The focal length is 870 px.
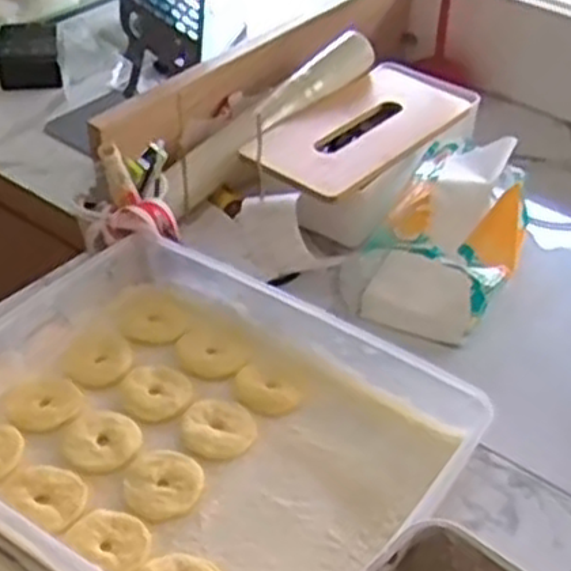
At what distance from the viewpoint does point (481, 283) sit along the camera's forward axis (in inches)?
28.70

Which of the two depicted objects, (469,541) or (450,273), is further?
(450,273)

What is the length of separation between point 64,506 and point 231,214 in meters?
0.357

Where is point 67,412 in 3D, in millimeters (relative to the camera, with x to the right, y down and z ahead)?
(-173, 101, 686)

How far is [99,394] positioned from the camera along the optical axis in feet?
2.289

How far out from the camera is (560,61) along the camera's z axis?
106.7cm

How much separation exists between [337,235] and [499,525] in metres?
0.347

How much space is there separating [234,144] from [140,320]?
206 millimetres

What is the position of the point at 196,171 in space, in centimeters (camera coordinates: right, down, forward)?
(-8.6, -10.7, 87.3)

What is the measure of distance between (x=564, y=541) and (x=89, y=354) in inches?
16.22

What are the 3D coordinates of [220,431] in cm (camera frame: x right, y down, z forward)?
(-5.0, 11.4, 66.7)

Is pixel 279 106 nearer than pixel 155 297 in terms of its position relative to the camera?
No

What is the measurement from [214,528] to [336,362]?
180mm

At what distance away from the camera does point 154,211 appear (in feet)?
2.546

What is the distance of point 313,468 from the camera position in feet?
2.130

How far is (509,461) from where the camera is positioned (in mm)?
664

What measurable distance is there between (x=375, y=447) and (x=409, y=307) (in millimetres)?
147

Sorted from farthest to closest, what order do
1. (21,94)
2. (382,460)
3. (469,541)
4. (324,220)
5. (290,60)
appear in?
(21,94) > (290,60) > (324,220) > (382,460) > (469,541)

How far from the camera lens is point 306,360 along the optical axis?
731 mm

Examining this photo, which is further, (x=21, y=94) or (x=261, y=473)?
(x=21, y=94)

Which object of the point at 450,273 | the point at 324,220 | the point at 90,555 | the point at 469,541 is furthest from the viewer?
the point at 324,220

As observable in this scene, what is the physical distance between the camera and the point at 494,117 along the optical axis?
1073 mm

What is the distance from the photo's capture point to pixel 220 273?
75.5cm
